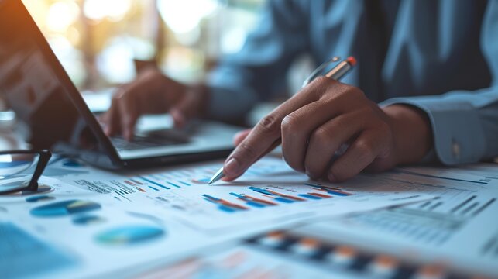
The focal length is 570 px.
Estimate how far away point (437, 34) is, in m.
0.564
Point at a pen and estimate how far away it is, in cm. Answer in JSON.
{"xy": [330, 74], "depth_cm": 38.9}
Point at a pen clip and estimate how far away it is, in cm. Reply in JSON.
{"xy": [320, 70], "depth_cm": 40.0}
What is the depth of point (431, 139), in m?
0.401
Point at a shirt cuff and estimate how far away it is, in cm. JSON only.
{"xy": [450, 129], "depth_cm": 40.4}
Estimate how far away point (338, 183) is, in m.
0.345
